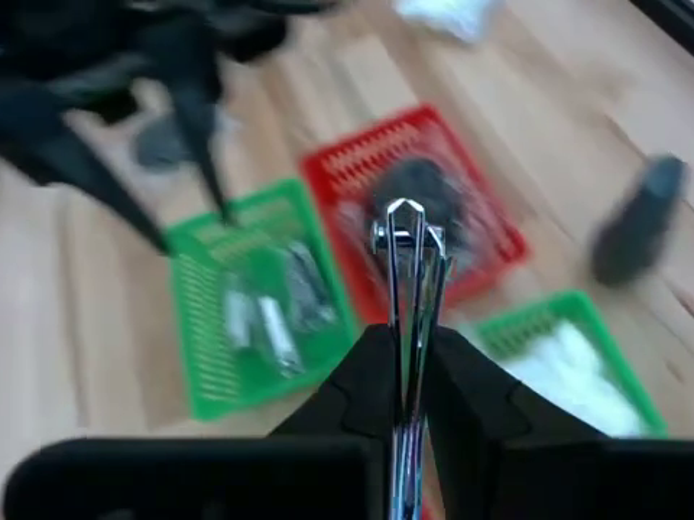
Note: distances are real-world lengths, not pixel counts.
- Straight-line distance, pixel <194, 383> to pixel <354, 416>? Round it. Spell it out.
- twenty-six centimetres
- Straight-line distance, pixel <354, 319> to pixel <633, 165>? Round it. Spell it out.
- twenty-six centimetres
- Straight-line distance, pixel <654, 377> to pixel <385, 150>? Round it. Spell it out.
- twenty-five centimetres
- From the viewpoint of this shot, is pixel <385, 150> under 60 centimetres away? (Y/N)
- Y
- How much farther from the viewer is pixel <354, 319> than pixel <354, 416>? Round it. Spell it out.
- twenty-four centimetres
